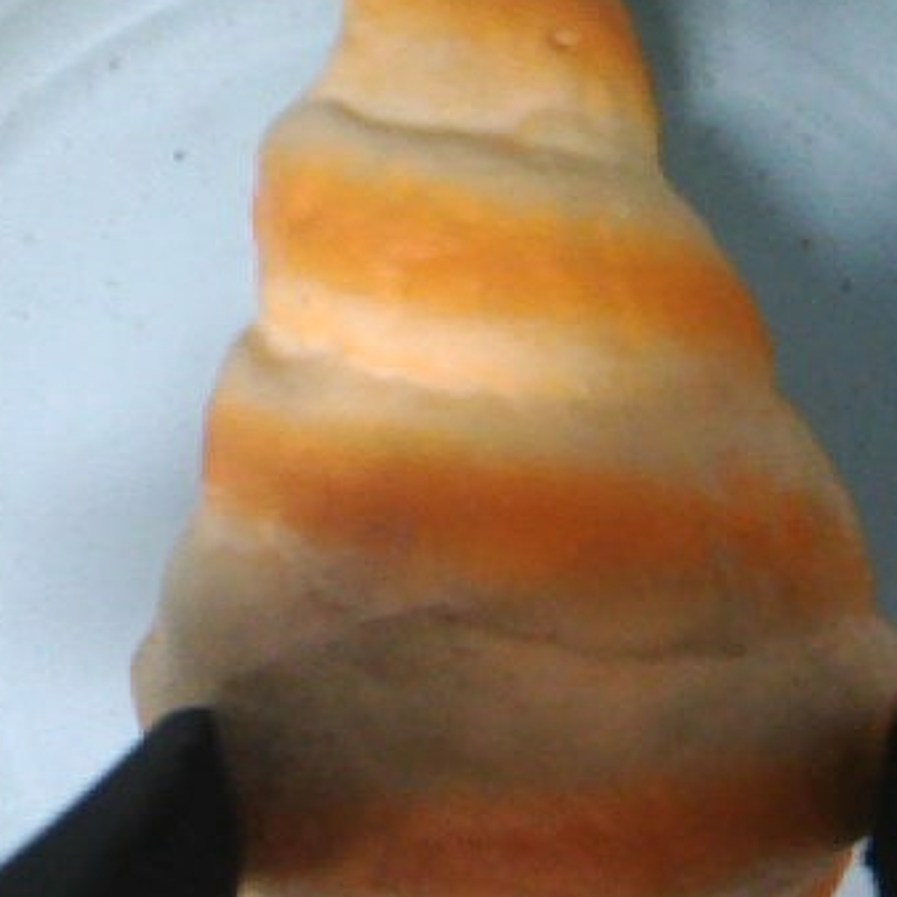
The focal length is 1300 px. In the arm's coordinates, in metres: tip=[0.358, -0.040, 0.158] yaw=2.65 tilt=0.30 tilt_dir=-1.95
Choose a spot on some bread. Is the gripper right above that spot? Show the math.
Bread: at (517, 605)
Going straight down, the gripper lands at: (573, 799)
Gap right in the picture ~ -0.004 m
Gap up in the picture ~ 0.018 m
Picture right, in the arm's axes = (cos(yaw), sin(yaw)) = (cos(2.65), sin(2.65)) = (-0.882, 0.472)
Picture up, in the arm's axes = (-sin(yaw), cos(yaw)) = (-0.472, -0.882)
Move = gap right * picture right + gap up * picture up = -0.004 * (-0.882, 0.472) + 0.018 * (-0.472, -0.882) = (-0.005, -0.018) m
Target = tip + move = (0.358, -0.040) + (-0.005, -0.018) = (0.353, -0.058) m
Distance to move = sqrt((-0.005)**2 + (-0.018)**2) = 0.019 m
Lined up (within 0.02 m)? 0.019 < 0.02, so yes
